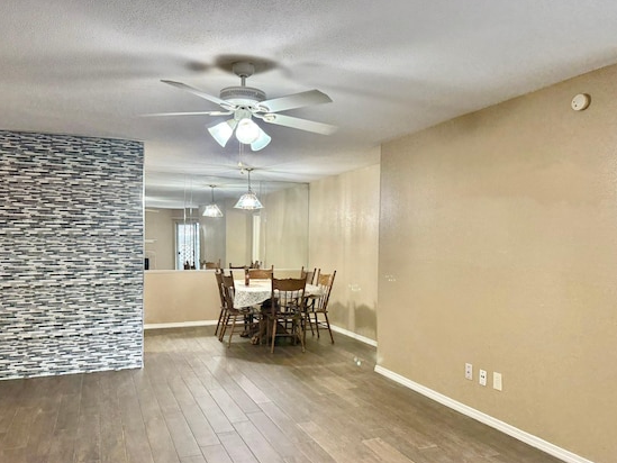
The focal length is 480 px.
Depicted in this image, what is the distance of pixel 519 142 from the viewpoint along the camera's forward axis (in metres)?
3.23

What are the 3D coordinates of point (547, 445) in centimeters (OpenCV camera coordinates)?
(146, 131, 293)

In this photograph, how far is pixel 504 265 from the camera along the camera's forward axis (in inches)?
130

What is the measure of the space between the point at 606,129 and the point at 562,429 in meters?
1.75

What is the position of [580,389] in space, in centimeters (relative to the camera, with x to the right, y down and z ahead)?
(156, 91, 276)

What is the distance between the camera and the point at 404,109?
11.7 ft

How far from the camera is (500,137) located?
11.1ft

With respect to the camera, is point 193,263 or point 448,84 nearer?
point 448,84

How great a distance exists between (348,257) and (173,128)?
3.33 metres

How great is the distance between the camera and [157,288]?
22.0 ft

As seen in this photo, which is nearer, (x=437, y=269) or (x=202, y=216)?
(x=437, y=269)

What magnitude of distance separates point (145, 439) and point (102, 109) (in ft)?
7.74

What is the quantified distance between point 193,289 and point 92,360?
7.95 ft

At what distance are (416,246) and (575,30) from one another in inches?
88.6

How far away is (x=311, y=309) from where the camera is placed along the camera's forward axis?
6.14m

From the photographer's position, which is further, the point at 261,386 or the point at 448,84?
the point at 261,386

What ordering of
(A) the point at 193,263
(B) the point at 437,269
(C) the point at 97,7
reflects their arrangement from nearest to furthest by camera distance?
(C) the point at 97,7
(B) the point at 437,269
(A) the point at 193,263

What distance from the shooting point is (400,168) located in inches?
176

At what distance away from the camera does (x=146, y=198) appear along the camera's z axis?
23.1 ft

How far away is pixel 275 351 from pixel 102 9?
4189 millimetres

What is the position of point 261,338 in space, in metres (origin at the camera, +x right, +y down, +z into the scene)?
(-0.59, 1.33, 5.92)

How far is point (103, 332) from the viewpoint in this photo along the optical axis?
4612 millimetres

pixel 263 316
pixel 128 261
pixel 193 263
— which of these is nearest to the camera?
pixel 128 261
